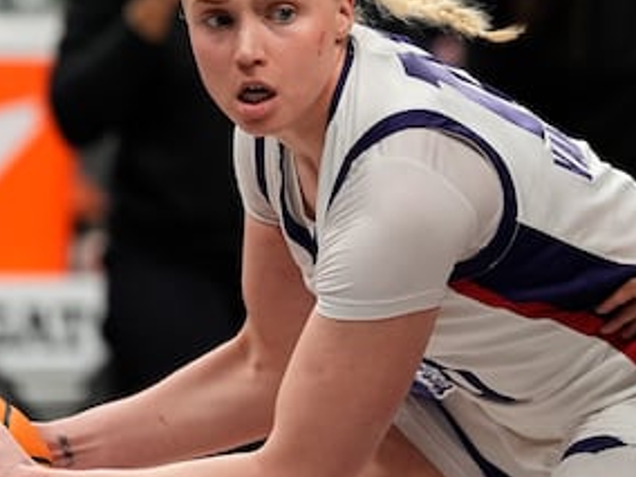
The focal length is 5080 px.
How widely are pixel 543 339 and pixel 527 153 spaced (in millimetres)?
379

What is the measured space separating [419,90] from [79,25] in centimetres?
510

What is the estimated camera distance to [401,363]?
291 inches

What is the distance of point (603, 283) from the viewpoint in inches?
312

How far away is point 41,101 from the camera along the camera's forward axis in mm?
14730

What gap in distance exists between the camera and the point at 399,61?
25.4 feet

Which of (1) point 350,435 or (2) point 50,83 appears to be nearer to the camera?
(1) point 350,435

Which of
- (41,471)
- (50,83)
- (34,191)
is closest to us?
(41,471)

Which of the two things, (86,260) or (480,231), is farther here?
(86,260)

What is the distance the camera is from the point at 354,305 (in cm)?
727

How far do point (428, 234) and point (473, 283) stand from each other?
1.39 ft

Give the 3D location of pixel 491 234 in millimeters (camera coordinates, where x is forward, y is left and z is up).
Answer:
(7586, -259, 7)

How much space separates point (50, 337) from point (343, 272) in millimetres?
6518

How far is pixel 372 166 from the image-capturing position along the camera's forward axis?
7320 mm

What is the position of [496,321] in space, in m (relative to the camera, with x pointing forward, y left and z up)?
(7.88, -0.28, -0.13)

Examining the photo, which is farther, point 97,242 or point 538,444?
point 97,242

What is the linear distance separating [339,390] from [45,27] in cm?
768

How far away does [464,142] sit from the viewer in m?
7.49

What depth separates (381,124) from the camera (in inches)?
291

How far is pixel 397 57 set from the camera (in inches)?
305

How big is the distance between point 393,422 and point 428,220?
98 cm

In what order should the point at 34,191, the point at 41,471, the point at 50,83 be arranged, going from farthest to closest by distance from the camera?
the point at 34,191 > the point at 50,83 > the point at 41,471

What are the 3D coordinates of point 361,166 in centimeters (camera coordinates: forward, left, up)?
(733, -6, 10)
